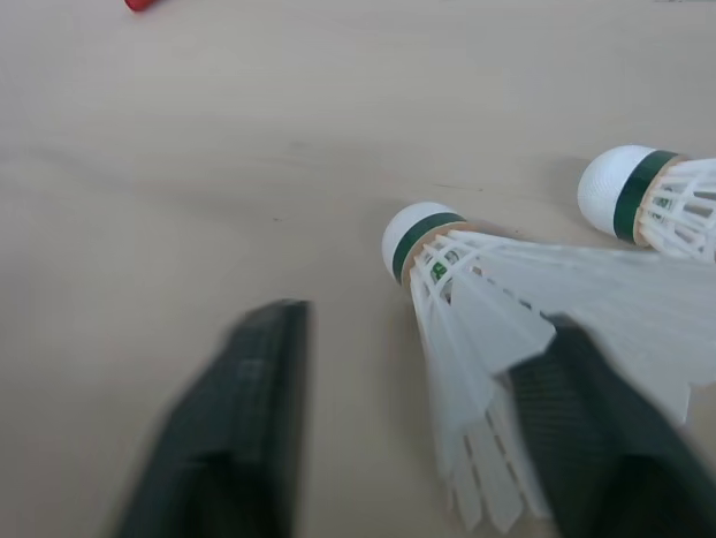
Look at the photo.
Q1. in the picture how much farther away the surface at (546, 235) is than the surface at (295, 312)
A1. 5.4 cm

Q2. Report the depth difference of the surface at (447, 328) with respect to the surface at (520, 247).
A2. -2.4 cm

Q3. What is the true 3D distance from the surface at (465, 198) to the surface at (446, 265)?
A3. 4.7 cm

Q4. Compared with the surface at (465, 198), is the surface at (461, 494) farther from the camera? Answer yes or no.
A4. No

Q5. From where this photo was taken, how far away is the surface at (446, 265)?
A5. 11.6 cm

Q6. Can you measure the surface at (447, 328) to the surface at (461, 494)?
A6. 3.3 cm

